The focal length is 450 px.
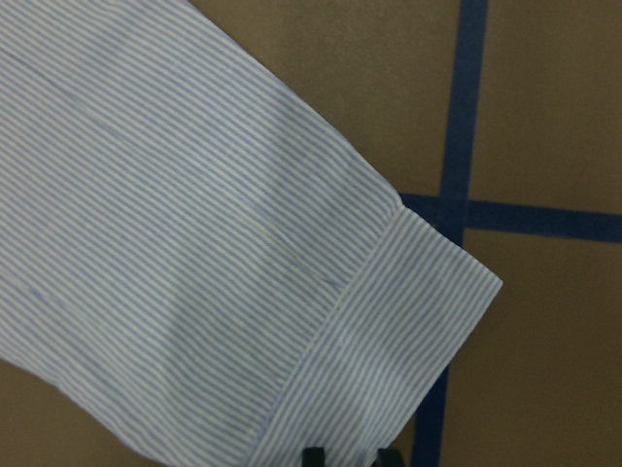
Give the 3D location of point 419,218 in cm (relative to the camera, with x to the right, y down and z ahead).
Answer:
(3.8, -0.5, 15.8)

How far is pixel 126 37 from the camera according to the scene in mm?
164

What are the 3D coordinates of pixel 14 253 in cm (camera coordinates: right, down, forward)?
(-10.8, 0.8, 16.2)

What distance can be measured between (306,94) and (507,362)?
119 mm

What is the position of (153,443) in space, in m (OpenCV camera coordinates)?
(-0.054, 0.072, 0.154)

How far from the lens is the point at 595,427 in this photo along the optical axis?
15.6 cm

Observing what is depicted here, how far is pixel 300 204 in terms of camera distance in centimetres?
15.9

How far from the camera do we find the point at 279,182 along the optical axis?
0.524 feet

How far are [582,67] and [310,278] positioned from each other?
12.3 cm

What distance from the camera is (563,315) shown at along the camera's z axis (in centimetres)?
15.7

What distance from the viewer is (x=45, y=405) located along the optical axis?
0.163m

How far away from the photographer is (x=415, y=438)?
15.7cm

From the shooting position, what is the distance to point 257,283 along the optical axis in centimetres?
15.9

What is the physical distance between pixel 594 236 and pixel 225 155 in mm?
133

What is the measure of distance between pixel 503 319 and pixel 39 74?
0.623 ft

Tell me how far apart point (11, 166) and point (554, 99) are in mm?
198

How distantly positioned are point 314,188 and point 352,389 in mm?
71

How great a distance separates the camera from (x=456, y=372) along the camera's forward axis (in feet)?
0.517
